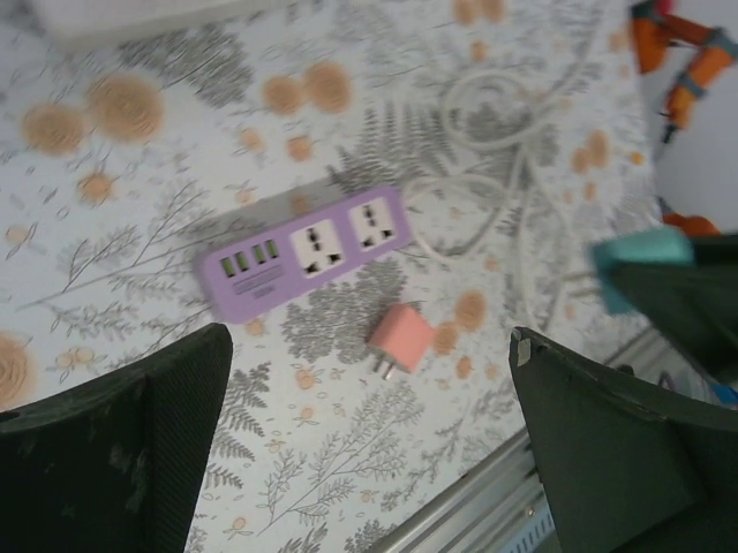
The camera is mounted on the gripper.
If someone pokes the left side of the plug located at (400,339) from the camera's perspective, does it slide closer or farther with respect to the socket strip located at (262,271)?
[A] farther
[B] closer
A
After rotating the image 180 degrees, is the socket strip on the left or right of the plug?
[A] right
[B] left
A
